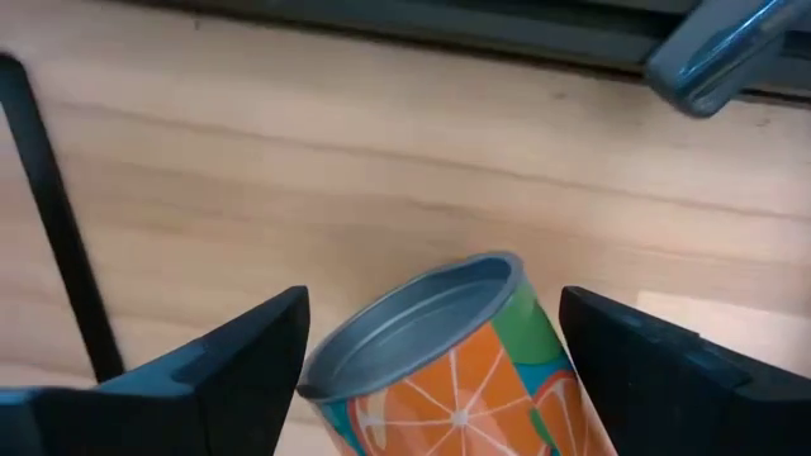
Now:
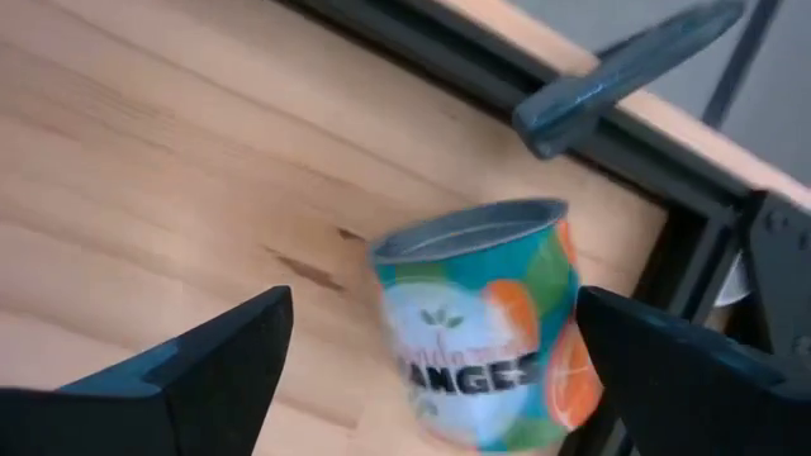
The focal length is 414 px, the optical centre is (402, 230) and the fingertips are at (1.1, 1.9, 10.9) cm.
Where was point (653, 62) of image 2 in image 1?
out of view
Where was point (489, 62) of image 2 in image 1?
[601, 16]
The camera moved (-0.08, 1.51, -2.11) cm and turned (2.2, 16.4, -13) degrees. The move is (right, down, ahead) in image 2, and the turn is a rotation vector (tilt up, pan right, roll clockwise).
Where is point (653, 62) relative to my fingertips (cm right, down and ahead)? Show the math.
In image 1: out of view, so can't triangulate
Depth by eye: about 14.3 cm
Right of the camera: about 8.8 cm
Down from the camera: about -5.9 cm
Offset = (right, down, depth) - fingertips = (8.8, -5.9, 14.3) - (1.1, 1.9, 10.9) = (7.7, -7.8, 3.4) cm
Between the fingers? no
